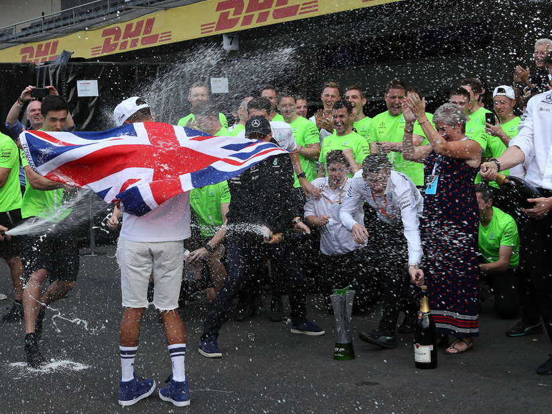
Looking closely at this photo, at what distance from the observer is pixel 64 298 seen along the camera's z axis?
7929 mm

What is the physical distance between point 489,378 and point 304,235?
2.25 meters

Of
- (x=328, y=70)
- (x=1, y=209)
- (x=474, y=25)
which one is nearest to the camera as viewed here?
(x=1, y=209)

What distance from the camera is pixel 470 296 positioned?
18.7 feet

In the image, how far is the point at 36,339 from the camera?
5.54 m

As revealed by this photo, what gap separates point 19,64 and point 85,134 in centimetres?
802

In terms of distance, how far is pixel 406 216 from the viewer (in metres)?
5.68

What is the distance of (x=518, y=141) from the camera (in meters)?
5.07

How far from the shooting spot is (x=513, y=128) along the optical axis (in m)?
7.31

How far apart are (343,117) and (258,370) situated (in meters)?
3.31

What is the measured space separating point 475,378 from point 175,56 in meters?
13.1

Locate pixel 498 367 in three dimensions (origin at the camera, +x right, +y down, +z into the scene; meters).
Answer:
(1.55, 1.12, 5.29)

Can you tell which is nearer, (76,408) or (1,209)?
(76,408)

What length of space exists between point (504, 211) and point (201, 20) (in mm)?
8873

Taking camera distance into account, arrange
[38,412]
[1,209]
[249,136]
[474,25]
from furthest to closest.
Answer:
[474,25] → [1,209] → [249,136] → [38,412]

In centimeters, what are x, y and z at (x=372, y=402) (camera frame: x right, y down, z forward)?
(59, 120, 457)

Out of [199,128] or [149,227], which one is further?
[199,128]

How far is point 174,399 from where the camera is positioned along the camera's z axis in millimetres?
4569

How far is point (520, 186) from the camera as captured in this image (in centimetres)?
503

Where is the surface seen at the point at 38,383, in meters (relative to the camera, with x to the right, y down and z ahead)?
(-1.64, 1.22, 5.05)

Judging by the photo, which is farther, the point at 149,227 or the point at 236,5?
the point at 236,5

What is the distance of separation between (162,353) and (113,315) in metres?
1.54

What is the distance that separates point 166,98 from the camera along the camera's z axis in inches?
550
